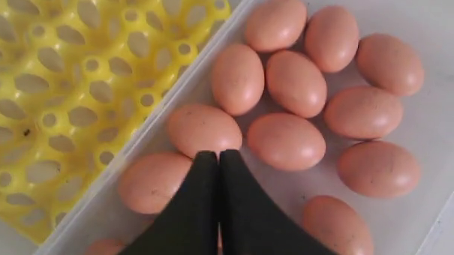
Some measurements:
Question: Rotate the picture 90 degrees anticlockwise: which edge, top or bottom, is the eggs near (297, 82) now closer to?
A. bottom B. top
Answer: B

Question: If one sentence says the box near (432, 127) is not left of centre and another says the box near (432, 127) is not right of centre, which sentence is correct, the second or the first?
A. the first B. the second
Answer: A

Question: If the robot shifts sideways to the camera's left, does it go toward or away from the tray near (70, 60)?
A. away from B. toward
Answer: B

